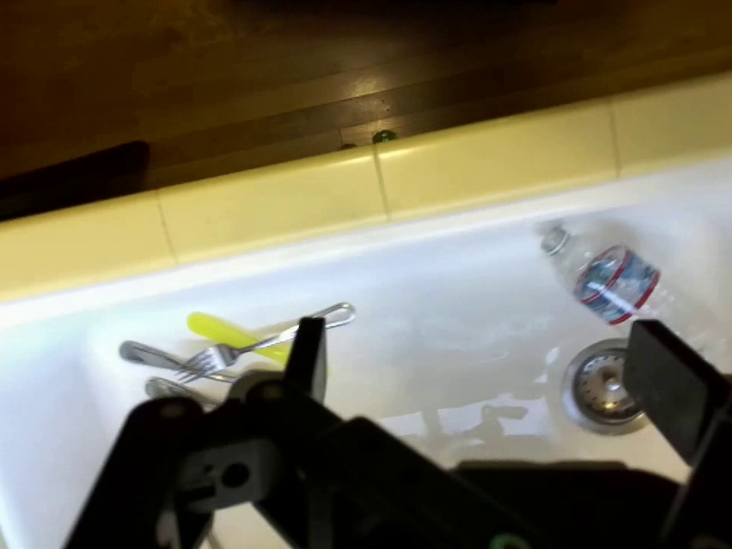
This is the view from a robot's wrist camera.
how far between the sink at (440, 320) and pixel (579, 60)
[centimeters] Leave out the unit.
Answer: 89
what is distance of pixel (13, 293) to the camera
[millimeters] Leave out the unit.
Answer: 404
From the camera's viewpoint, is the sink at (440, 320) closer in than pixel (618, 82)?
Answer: yes
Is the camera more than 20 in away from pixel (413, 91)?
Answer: yes
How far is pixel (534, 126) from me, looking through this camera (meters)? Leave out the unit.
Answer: 0.37
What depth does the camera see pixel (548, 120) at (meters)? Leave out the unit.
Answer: 0.37
